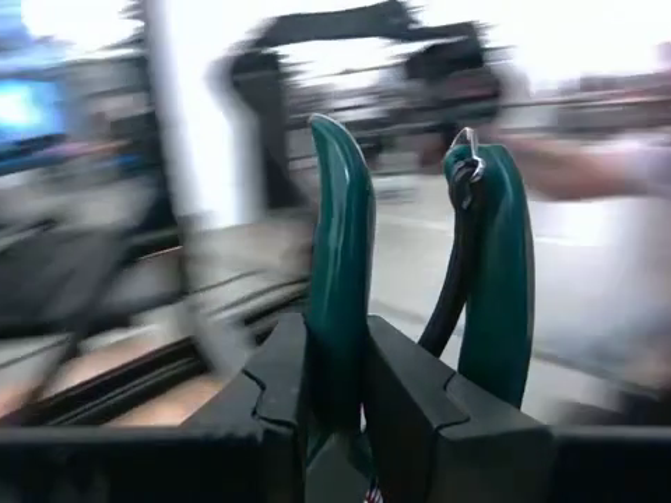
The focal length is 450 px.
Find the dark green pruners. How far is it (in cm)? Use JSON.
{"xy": [341, 266], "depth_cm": 10.0}
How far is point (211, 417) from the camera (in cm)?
6.1
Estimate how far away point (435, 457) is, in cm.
6.0
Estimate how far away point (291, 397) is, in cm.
6.6
